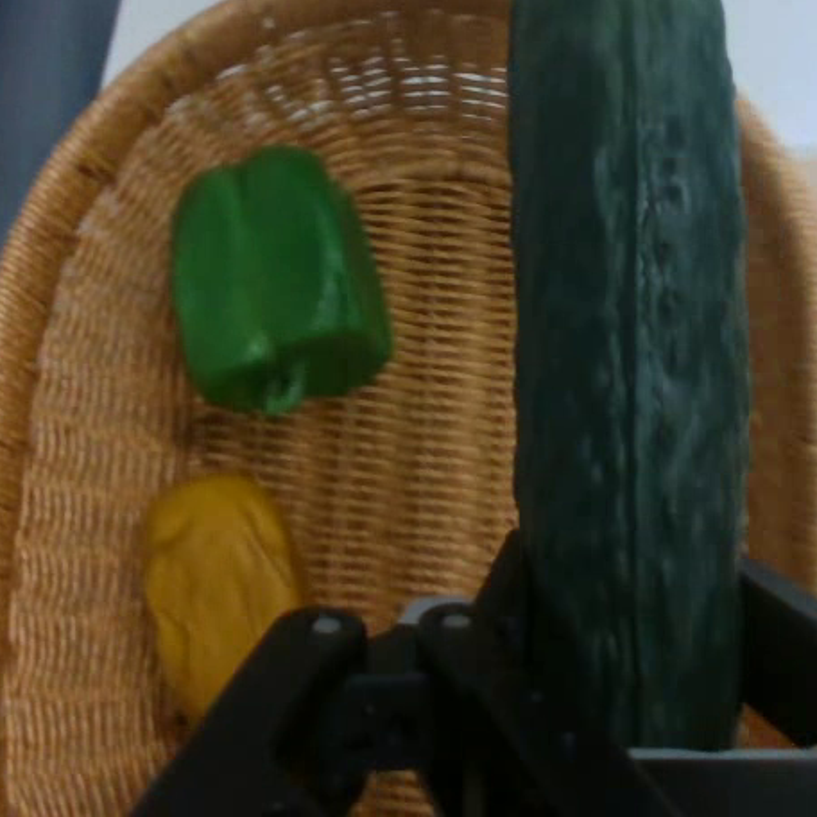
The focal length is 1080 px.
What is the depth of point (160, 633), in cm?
33.6
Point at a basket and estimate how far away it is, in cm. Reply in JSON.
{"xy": [368, 60], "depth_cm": 38.7}
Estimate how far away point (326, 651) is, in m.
0.126
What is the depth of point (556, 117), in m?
0.145
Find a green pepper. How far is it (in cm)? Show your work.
Location: (276, 287)
Endpoints: (235, 164), (305, 398)
Size in pixels = sqrt((305 - 235)^2 + (398 - 164)^2) = 244 px
True size: about 8.1 cm
Depth = focal length * true size / size in pixels = 1080 * 8.1 / 244 = 35.9 cm
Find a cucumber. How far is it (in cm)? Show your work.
Location: (631, 468)
Endpoints: (516, 354), (747, 350)
Size in pixels = sqrt((747 - 516)^2 + (354 - 350)^2) = 231 px
True size: about 3.1 cm
Depth = focal length * true size / size in pixels = 1080 * 3.1 / 231 = 14.5 cm
